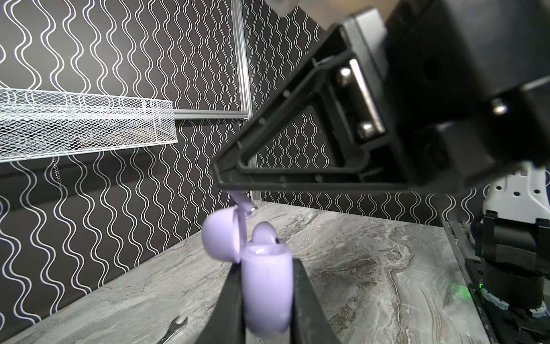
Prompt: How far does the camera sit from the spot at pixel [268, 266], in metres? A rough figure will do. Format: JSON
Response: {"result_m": 0.07}

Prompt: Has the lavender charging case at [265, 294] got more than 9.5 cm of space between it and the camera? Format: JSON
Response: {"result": false}

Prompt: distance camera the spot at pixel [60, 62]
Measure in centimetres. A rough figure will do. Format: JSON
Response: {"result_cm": 45}

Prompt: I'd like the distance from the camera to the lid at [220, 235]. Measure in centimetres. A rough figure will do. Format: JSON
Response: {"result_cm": 8}

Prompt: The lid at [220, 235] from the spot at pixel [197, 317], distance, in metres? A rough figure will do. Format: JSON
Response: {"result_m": 0.39}

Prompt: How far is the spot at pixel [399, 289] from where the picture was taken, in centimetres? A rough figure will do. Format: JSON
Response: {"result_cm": 37}

